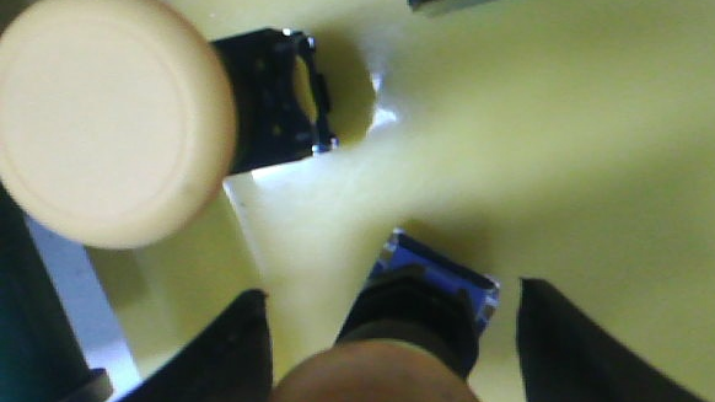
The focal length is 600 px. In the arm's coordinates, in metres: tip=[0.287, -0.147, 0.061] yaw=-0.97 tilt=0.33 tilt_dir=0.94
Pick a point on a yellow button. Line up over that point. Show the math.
Yellow button: at (118, 124)
Where the gripper would land: (404, 332)
Offset right in the image ≈ -0.038 m
Offset up in the image ≈ 0.040 m
Image right, in the arm's axes = (cos(yaw), sin(yaw)) = (cos(-0.97), sin(-0.97)) = (0.565, -0.825)
Image up, in the arm's axes = (-sin(yaw), cos(yaw)) = (0.825, 0.565)
Move = offset right × image right + offset up × image up = -0.038 × (0.565, -0.825) + 0.040 × (0.825, 0.565) = (0.012, 0.054) m
Goal = tip + move = (0.287, -0.147) + (0.012, 0.054) = (0.299, -0.093) m
Distance to move = √(0.012² + 0.054²) = 0.055 m
Lined up to begin with (within 0.02 m)? 0.055 ≥ 0.02, so no
